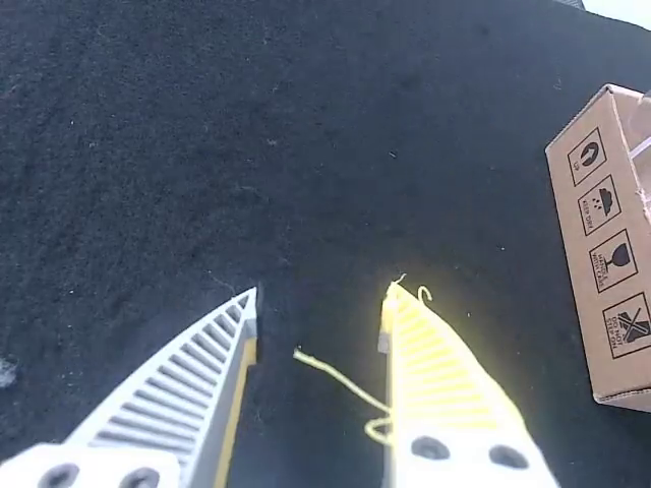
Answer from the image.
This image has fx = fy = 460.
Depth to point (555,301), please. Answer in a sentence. Looking through the camera, point (555,301) is about 23.1 centimeters away.
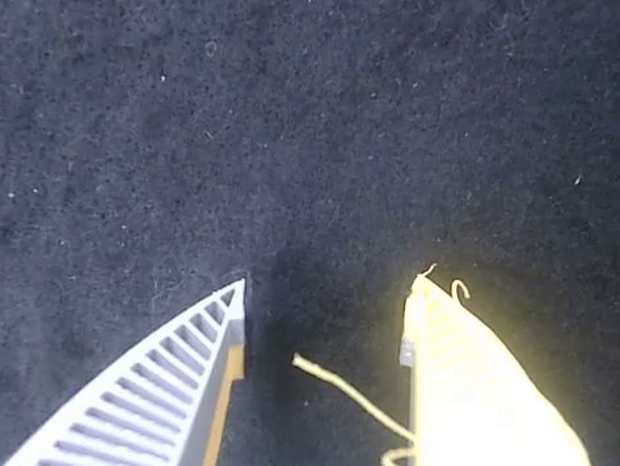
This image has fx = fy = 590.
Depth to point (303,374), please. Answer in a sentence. Looking through the camera, point (303,374) is about 14.2 centimeters away.
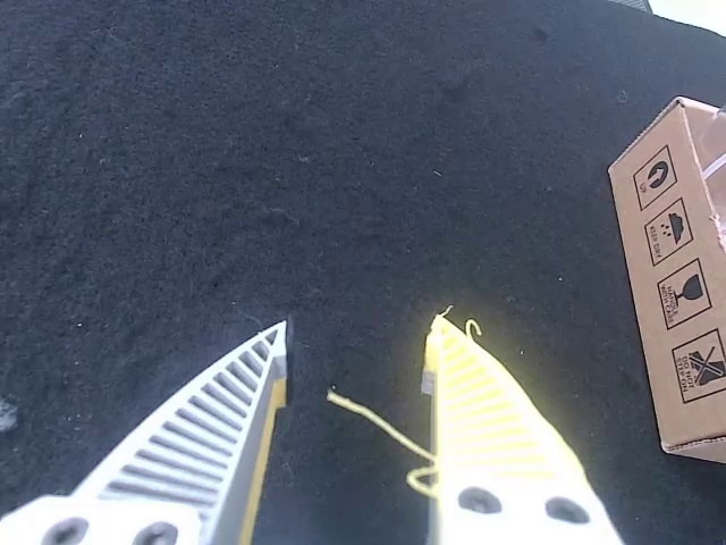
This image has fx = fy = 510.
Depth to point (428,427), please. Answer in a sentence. Looking through the camera, point (428,427) is about 19.2 centimeters away.
